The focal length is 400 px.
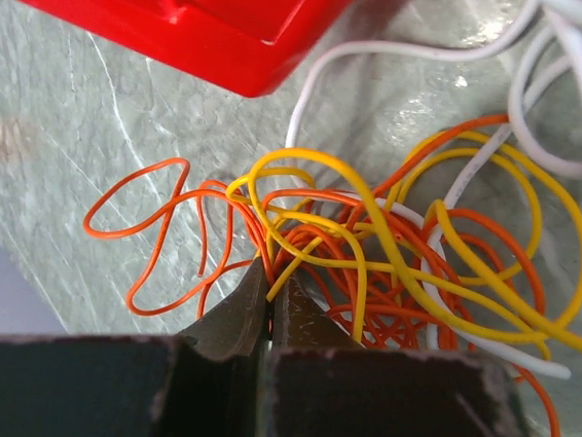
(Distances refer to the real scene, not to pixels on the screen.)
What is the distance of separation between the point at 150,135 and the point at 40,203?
0.145 metres

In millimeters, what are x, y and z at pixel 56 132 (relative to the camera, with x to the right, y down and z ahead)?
(-126, -46, 216)

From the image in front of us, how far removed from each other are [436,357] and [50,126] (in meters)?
0.240

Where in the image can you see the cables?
(410, 249)

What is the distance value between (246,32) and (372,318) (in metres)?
0.085

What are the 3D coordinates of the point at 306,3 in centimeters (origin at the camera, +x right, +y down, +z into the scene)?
(0.3, -3.9, 7.3)

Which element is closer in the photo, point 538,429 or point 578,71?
point 578,71

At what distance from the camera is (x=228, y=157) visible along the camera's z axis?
149 mm

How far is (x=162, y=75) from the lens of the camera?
15.1 cm

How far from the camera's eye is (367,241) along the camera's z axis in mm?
126

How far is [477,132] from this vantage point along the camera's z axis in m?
0.096

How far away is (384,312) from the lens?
111mm

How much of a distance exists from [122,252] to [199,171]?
0.094m

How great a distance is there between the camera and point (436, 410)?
0.030 metres

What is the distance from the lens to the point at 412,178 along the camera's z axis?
0.358ft

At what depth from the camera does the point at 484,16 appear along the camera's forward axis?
87 mm

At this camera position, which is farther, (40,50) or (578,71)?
(40,50)

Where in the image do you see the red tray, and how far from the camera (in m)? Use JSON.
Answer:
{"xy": [205, 23], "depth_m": 0.075}
